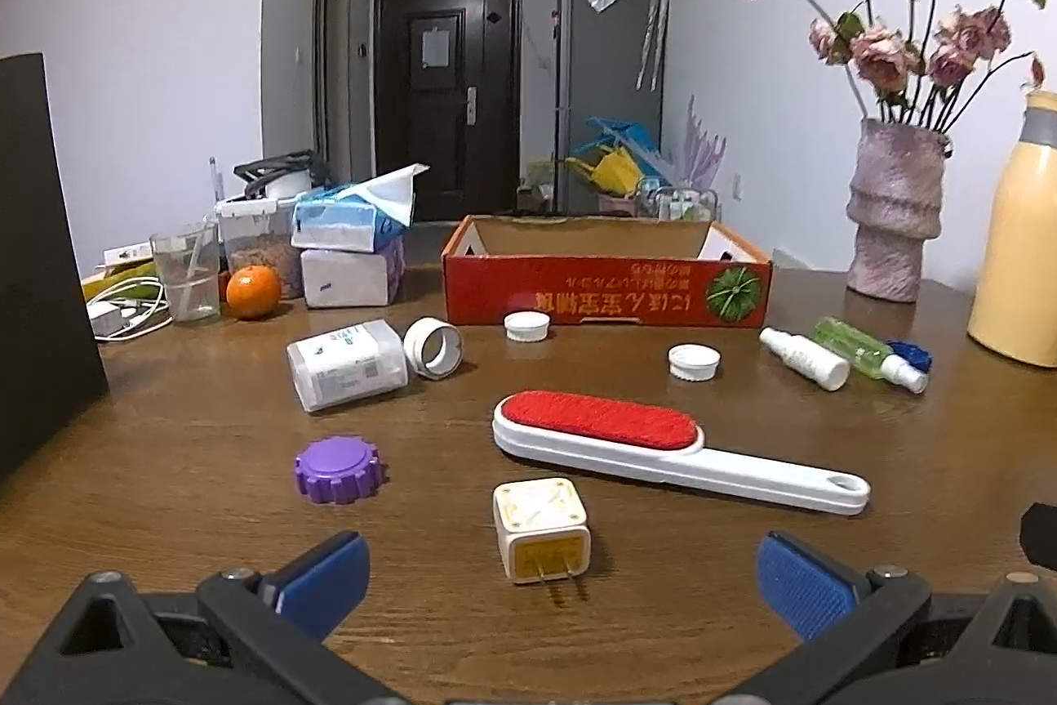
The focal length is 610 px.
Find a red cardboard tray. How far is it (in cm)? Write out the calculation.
Location: (604, 285)
Edges: (441, 270), (772, 274)
Size in the image = sqrt((772 - 441)^2 + (274 - 270)^2) = 331 px
Physical size: about 33.1 cm
Distance = focal length * physical size / size in the image = 610 * 33.1 / 331 = 61.0 cm
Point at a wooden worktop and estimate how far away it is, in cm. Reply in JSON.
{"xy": [976, 444], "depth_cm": 40.4}
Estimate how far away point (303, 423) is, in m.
0.420
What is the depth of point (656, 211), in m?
2.202
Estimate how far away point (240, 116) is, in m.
2.401
